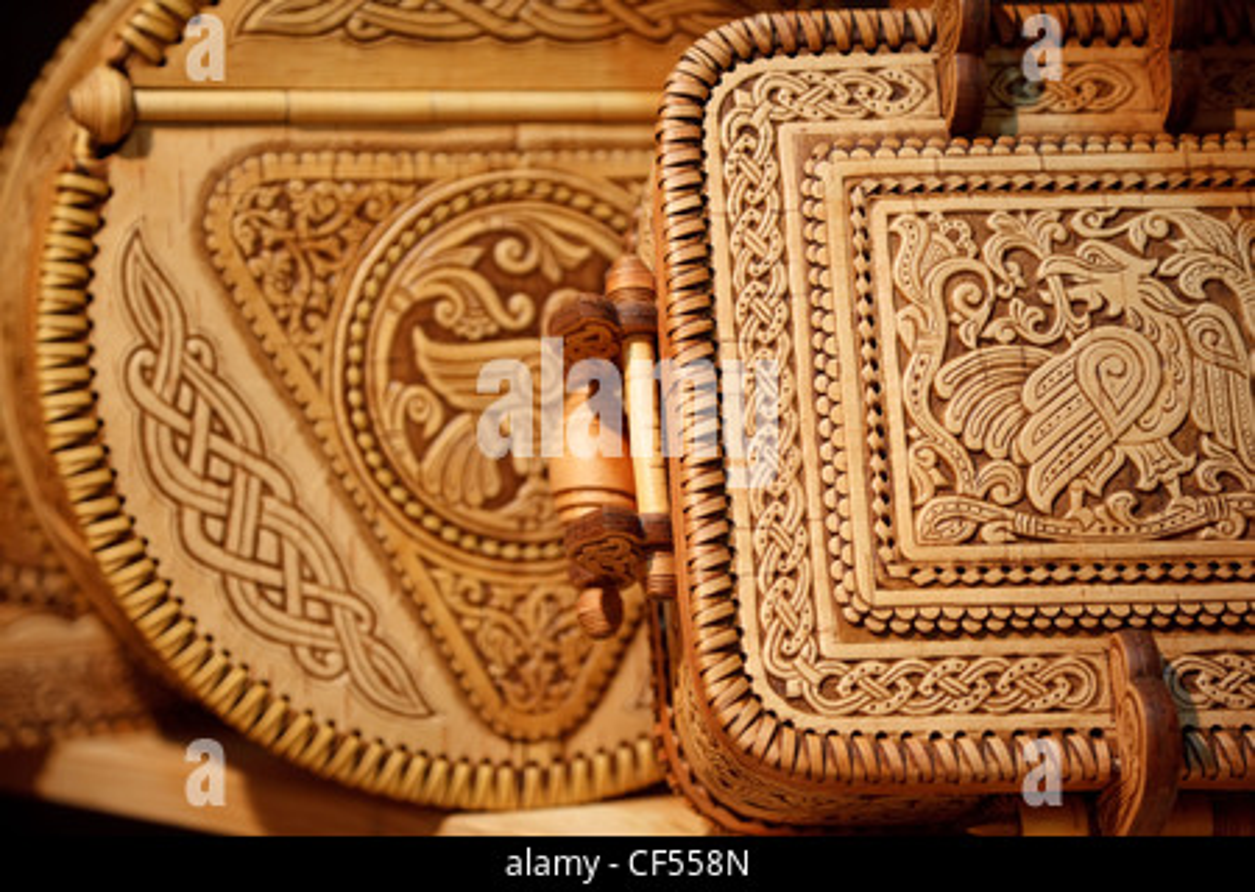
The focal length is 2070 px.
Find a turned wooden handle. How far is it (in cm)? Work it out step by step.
Position in the image: (595, 472)
Edge pixels: (584, 296), (606, 636)
Size in pixels = √((606 − 584)² + (636 − 296)²) = 341 px
Real size ≈ 9.3 cm
Distance = focal length × real size ÷ size in pixels = 2070 × 9.3 ÷ 341 = 56.5 cm
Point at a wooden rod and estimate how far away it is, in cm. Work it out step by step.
Position in the image: (386, 107)
Edge pixels: (135, 107), (653, 107)
Size in pixels = 653 − 135 = 518 px
Real size ≈ 16.0 cm
Distance = focal length × real size ÷ size in pixels = 2070 × 16.0 ÷ 518 = 63.9 cm
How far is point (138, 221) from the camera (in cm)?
62.6
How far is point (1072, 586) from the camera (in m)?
0.543
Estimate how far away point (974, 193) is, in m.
0.560
